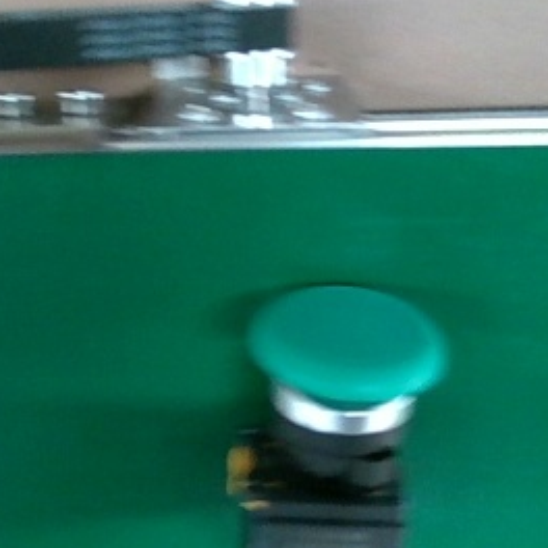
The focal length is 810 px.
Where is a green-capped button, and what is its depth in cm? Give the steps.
Location: (349, 345)
Endpoints: (250, 346), (445, 346)
Size in pixels = 445 - 250 = 195 px
Physical size ≈ 4.4 cm
Distance = focal length × physical size / size in pixels = 810 × 4.4 / 195 = 18.3 cm
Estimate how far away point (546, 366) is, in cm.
18.8
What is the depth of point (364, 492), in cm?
17.9
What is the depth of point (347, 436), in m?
0.176
